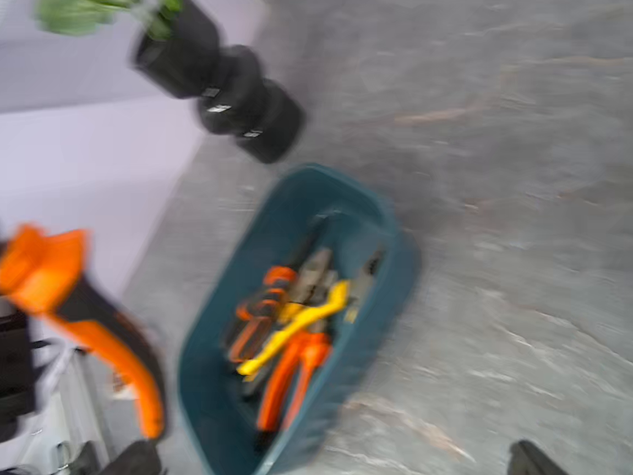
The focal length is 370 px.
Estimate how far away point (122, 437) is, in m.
0.50
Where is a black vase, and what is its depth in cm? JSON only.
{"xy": [245, 106], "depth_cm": 41.5}
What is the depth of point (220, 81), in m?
0.40
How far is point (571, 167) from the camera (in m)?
0.26
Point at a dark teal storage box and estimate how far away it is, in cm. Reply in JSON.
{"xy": [315, 191], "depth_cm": 36.0}
